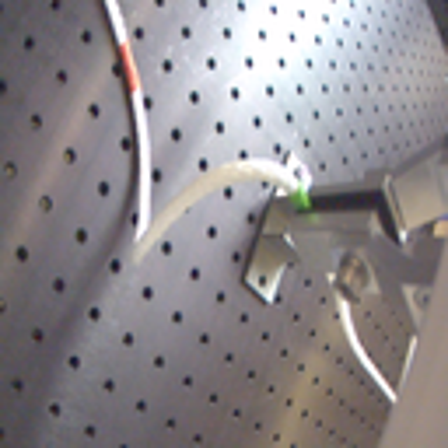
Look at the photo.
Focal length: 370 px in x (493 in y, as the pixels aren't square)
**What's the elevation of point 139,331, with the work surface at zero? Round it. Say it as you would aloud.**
Zero centimetres.

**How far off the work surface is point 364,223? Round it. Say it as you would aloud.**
Fifteen centimetres.

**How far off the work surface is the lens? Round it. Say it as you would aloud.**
Twenty-one centimetres.

